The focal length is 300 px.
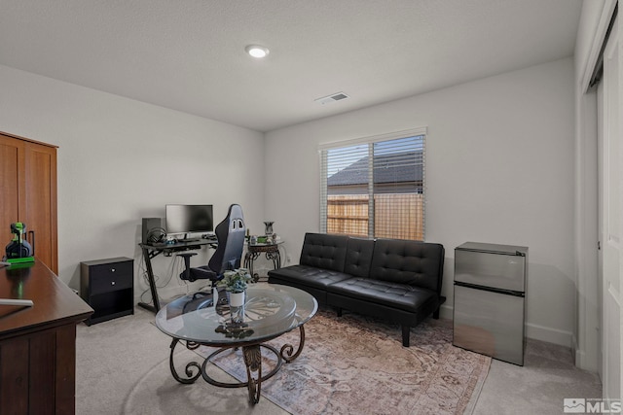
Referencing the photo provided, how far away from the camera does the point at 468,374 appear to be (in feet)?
7.30

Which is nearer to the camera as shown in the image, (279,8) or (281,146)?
(279,8)

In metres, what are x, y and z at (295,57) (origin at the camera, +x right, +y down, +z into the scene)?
(-0.15, -1.36, 2.71)

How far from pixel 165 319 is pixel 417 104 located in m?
3.42

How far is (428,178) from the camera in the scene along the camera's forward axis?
3.53 meters

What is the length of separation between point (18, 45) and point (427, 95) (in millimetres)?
3966

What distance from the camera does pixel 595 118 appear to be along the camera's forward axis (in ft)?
7.41

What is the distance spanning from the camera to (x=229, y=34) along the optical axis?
2344 mm

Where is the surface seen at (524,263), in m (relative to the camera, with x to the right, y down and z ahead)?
(1.70, 0.45, 2.38)

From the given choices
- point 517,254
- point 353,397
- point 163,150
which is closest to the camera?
point 353,397

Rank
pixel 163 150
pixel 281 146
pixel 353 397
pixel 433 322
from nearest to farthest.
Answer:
pixel 353 397 → pixel 433 322 → pixel 163 150 → pixel 281 146

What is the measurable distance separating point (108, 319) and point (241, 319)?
2.17 meters

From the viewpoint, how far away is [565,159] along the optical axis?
2.71 m

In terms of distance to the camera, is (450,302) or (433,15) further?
(450,302)

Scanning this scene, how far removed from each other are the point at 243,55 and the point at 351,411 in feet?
9.46

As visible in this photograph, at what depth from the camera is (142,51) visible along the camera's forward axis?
8.48 feet

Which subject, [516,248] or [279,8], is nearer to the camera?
[279,8]

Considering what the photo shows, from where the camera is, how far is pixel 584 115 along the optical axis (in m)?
2.30

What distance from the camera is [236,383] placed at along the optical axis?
6.87 ft

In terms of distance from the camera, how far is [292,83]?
327 cm

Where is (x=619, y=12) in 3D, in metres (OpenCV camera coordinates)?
(1.10, -0.70, 1.06)

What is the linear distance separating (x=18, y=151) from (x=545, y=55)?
448cm

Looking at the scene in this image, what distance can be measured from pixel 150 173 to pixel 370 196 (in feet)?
9.76
